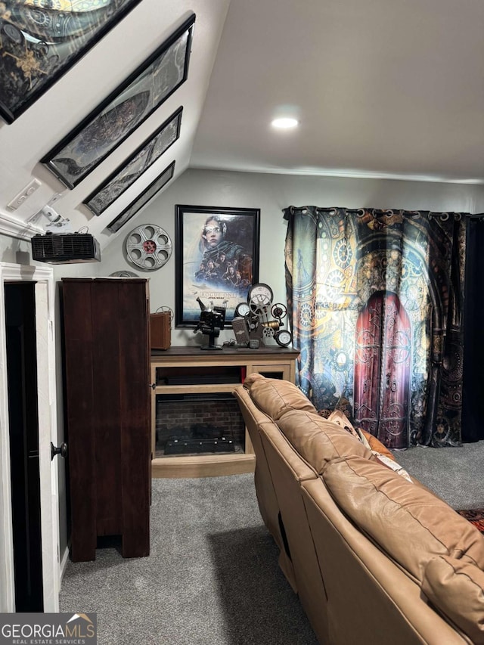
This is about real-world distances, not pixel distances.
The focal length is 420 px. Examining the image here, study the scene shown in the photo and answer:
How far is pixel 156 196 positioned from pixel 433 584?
3480 mm

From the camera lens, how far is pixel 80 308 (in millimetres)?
2295

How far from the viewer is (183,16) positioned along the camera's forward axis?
1.29 m

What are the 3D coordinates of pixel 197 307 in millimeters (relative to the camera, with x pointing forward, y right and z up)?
(3869, -416, 140)

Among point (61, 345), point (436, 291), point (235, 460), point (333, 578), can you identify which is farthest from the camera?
point (436, 291)

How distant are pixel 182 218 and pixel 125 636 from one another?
9.93 feet

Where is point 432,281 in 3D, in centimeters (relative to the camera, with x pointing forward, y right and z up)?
(414, 188, 40)

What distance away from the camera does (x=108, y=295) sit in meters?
2.31

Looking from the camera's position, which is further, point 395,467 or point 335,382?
point 335,382

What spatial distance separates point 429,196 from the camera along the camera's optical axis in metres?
4.24

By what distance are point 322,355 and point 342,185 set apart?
1656 mm

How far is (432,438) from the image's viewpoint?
165 inches

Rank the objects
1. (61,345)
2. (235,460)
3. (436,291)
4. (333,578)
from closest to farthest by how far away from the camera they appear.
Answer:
(333,578)
(61,345)
(235,460)
(436,291)

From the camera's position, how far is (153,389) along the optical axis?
134 inches

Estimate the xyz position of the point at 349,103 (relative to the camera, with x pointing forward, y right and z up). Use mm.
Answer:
(2295, 591, 1203)

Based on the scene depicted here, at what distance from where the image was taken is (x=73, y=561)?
7.78 ft

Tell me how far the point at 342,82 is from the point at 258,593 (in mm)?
2587

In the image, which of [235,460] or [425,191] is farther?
[425,191]

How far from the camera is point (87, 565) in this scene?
7.73ft

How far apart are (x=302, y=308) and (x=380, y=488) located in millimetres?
2795

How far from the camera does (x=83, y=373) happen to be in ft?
7.63

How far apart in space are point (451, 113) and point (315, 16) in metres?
1.31
